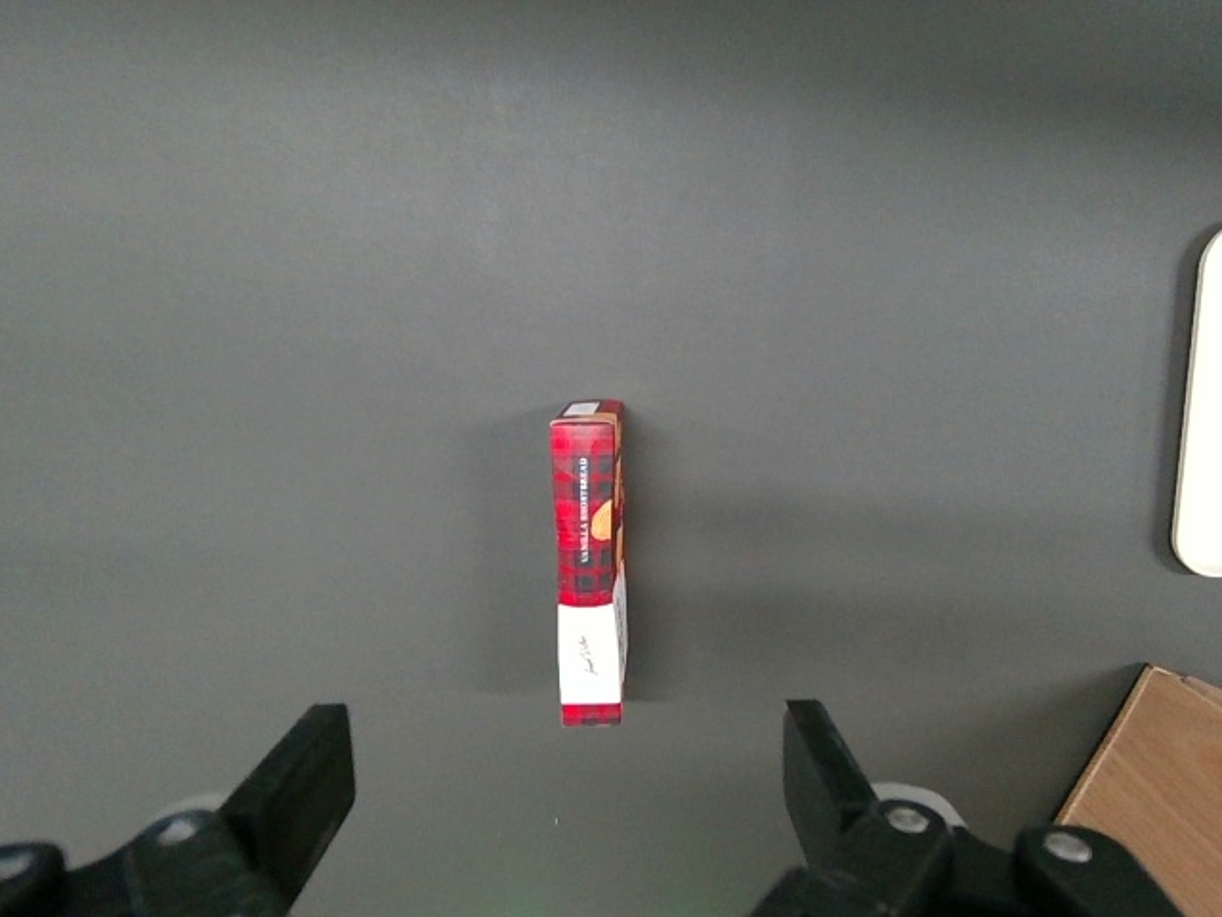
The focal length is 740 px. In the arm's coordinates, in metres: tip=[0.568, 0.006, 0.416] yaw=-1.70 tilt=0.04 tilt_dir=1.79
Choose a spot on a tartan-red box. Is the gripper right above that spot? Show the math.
Tartan-red box: pixel (587, 430)
Spot straight below the gripper: (613, 467)
Offset right in the picture ≈ -0.015 m
Offset up in the picture ≈ 0.022 m
Picture right, in the arm's axes = (cos(yaw), sin(yaw)) = (cos(-1.70), sin(-1.70)) = (-0.129, -0.992)
Picture up, in the arm's axes = (-sin(yaw), cos(yaw)) = (0.992, -0.129)
Move = offset right * picture right + offset up * picture up = -0.015 * (-0.129, -0.992) + 0.022 * (0.992, -0.129) = (0.024, 0.012) m
New position = tip + move = (0.568, 0.006) + (0.024, 0.012) = (0.592, 0.018) m
Length of the move = sqrt(0.024^2 + 0.012^2) = 0.027 m
Lined up (within 0.02 m)? 0.027 >= 0.02, so no
